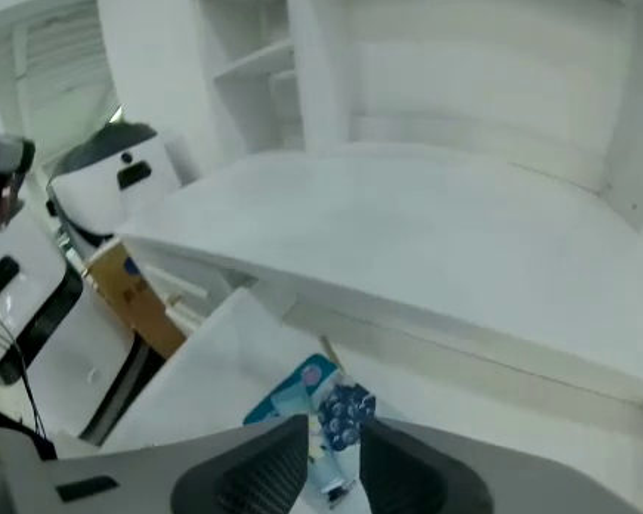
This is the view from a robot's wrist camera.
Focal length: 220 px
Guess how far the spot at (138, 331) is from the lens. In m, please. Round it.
about 0.66 meters
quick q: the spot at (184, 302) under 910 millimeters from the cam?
yes
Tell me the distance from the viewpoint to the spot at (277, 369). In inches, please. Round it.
about 9 inches
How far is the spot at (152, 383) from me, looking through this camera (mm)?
about 149 millimeters
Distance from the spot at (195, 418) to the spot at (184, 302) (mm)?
about 264 millimeters
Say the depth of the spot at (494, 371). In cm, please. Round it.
about 19 centimeters
